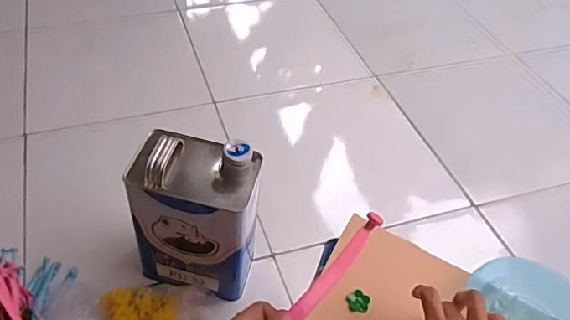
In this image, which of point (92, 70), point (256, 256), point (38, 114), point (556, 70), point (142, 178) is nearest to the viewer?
point (142, 178)

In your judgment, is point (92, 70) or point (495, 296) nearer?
point (495, 296)

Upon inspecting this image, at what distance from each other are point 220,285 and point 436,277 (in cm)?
33.1

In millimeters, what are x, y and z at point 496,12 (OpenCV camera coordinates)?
(616, -435, 1475)

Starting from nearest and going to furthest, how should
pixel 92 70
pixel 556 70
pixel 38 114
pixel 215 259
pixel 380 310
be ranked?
pixel 380 310
pixel 215 259
pixel 38 114
pixel 92 70
pixel 556 70

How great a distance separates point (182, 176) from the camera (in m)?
0.655

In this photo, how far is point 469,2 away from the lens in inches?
59.33

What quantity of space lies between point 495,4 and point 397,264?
1204 mm

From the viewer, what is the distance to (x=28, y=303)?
639 millimetres

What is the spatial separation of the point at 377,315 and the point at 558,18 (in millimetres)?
1253

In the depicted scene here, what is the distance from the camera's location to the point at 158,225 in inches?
25.74

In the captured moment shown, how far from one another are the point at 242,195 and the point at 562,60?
46.10 inches

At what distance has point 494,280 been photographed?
0.539 metres

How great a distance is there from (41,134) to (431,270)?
0.774 m

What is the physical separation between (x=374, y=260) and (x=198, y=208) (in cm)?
22.5

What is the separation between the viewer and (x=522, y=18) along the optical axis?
1445mm

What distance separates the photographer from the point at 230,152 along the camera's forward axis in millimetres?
612

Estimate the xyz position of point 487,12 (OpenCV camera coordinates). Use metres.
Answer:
(0.593, -0.435, 1.483)

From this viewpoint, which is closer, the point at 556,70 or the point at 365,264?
the point at 365,264

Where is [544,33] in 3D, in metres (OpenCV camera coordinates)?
(0.713, -0.353, 1.409)

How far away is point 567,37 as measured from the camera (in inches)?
54.80

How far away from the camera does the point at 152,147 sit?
0.642m

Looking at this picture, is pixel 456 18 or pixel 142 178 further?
pixel 456 18
